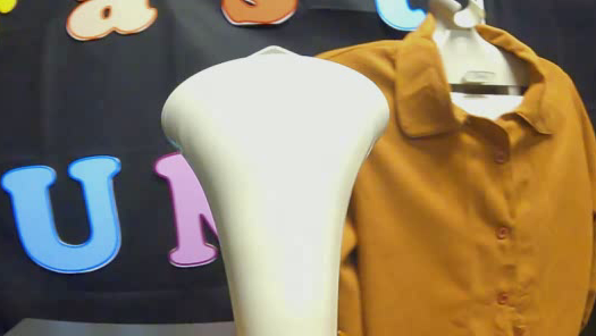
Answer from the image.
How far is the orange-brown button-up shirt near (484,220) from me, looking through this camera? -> 0.385 m
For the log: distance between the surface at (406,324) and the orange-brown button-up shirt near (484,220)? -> 0.160 m
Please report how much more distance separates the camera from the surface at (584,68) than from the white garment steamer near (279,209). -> 0.641 m
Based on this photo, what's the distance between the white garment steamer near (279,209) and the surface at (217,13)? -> 0.911 m
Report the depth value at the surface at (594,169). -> 0.393 m
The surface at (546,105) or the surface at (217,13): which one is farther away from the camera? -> The surface at (217,13)
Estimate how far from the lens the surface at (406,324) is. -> 0.364 m
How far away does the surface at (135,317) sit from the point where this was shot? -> 0.800 m
